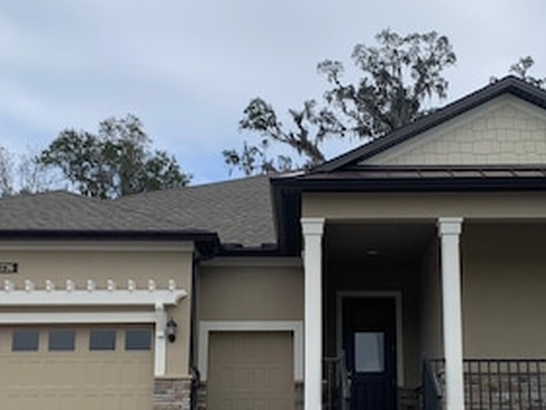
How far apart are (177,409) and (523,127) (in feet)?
22.3

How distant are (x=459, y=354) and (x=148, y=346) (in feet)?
17.2

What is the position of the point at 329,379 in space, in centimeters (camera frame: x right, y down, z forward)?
(86, 266, 1127)

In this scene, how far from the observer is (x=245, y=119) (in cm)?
3063

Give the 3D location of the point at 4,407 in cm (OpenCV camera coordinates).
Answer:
(-422, 321, 1207)

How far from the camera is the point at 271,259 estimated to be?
42.9 feet

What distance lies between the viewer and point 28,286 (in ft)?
40.7

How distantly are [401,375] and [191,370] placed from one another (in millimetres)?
3640

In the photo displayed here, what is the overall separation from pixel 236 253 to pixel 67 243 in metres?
2.74

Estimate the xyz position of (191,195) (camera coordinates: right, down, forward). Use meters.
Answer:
(-1.81, -0.19, 17.27)

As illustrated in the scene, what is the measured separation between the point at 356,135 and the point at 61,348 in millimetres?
19286

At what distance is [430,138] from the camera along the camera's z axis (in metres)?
11.0

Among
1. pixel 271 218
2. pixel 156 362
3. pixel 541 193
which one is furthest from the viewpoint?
pixel 271 218

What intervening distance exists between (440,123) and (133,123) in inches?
859

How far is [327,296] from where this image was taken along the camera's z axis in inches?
531

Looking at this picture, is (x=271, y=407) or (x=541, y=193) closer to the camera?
(x=541, y=193)

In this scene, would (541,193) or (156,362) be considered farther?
(156,362)

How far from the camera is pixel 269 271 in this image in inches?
515

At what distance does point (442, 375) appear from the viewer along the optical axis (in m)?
10.4

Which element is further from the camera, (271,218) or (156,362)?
(271,218)

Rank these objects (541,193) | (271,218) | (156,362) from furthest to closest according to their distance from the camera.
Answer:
1. (271,218)
2. (156,362)
3. (541,193)

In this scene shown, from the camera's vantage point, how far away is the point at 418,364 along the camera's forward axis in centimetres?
1273

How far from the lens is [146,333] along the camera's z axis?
12.3 meters
